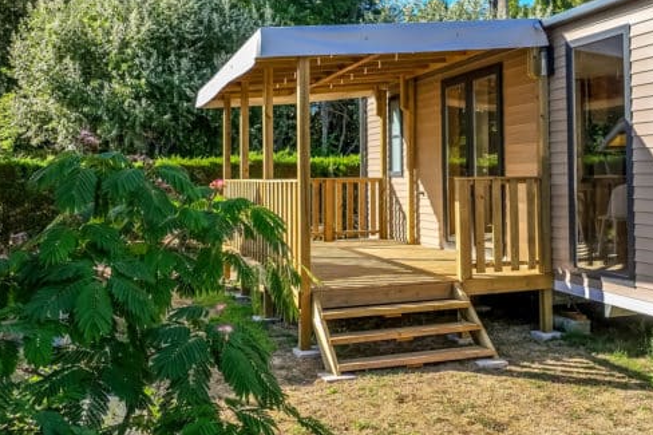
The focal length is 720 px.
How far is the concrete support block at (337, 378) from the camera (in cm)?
503.7
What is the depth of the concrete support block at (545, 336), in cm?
619.9
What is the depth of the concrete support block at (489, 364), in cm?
533.2
